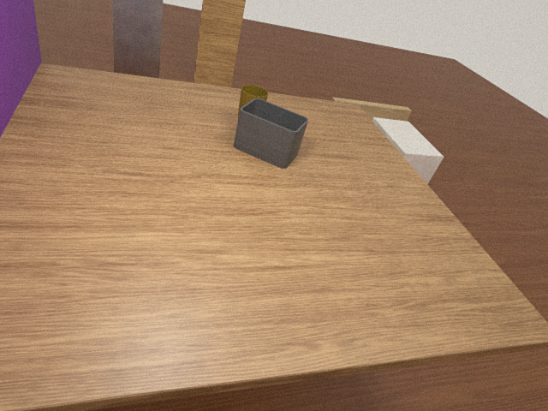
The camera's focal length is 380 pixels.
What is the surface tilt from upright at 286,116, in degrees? 0°
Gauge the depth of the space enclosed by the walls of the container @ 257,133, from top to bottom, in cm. 11.9 centimetres
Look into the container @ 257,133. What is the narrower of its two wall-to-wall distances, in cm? 11.5 centimetres
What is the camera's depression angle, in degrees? 37°
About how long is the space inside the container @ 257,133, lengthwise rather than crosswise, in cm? 17.1 centimetres
